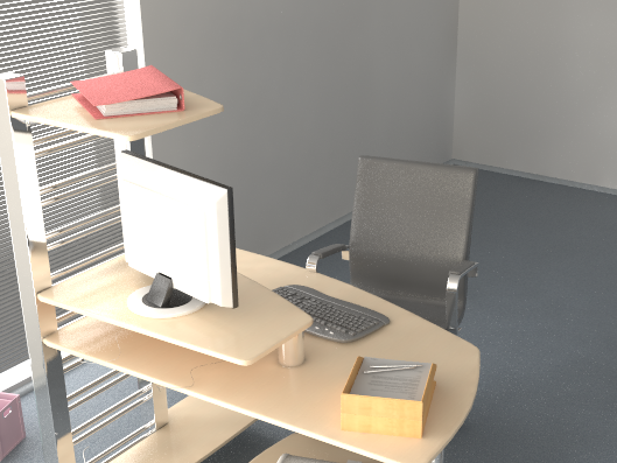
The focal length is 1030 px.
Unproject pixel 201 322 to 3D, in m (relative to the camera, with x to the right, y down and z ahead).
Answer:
(-0.32, 0.27, 3.13)

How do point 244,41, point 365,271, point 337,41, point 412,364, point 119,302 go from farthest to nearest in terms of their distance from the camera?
point 337,41 > point 244,41 > point 365,271 > point 119,302 > point 412,364

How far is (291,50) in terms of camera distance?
5.69 metres

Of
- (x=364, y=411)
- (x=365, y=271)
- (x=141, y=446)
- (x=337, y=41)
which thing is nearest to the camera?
(x=364, y=411)

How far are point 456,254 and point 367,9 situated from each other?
264cm

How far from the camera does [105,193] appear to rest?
4.84 m

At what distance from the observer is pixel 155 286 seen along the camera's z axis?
3247mm

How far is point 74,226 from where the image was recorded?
346cm

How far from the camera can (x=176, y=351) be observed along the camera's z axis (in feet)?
10.8

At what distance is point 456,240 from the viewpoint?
13.2 feet

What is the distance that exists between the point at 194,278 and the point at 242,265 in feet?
2.68

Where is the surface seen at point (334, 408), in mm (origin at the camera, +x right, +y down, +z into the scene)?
(73, 508, 2942)

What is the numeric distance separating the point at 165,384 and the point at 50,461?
0.74 metres

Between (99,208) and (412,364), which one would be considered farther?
(99,208)

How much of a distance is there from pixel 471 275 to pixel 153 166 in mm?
1454

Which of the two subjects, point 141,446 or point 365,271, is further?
point 365,271

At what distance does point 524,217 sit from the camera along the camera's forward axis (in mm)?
6513

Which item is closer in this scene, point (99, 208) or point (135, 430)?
point (135, 430)

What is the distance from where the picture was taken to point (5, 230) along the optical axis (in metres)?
4.41

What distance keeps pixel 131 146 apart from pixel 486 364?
2012 millimetres

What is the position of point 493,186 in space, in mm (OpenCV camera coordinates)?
(1280, -316, 7102)

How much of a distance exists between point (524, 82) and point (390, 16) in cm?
119

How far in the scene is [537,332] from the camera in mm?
4985
